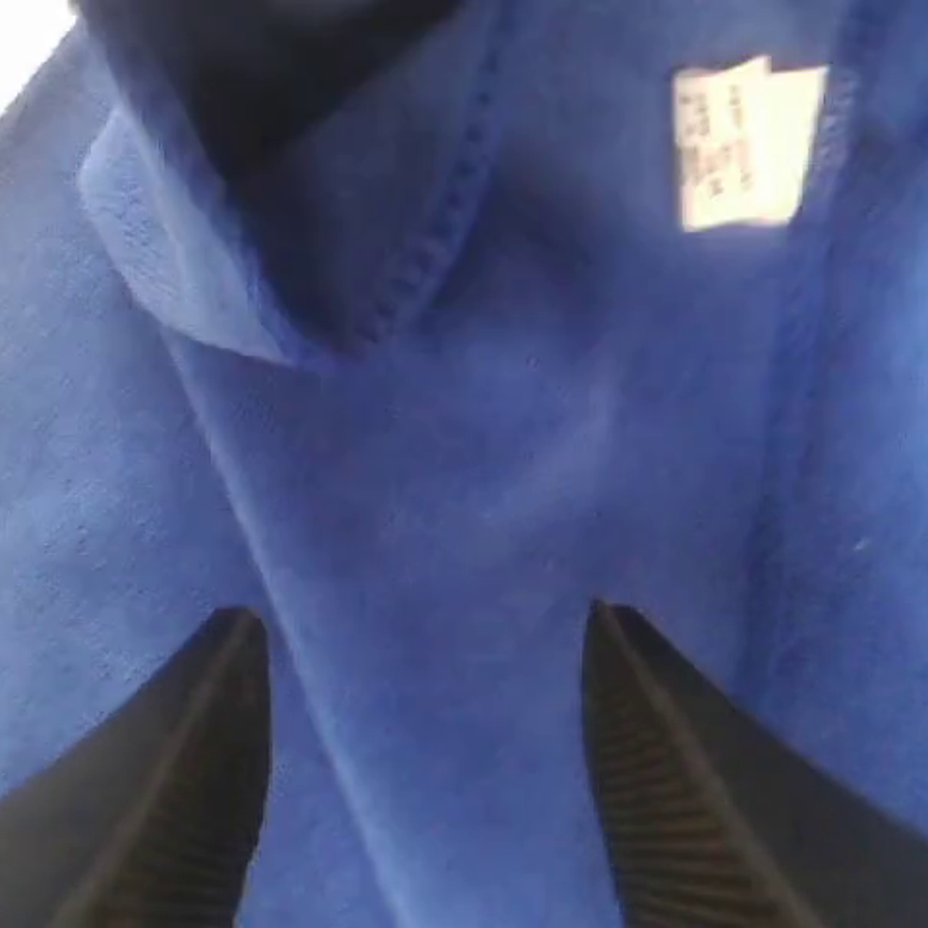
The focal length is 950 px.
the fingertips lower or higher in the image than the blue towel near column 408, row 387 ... Lower.
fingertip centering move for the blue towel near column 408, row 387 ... 0.002 metres to the left, then 0.020 metres up.
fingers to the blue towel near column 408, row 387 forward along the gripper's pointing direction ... 0.055 metres.
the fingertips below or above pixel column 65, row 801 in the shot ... Above.
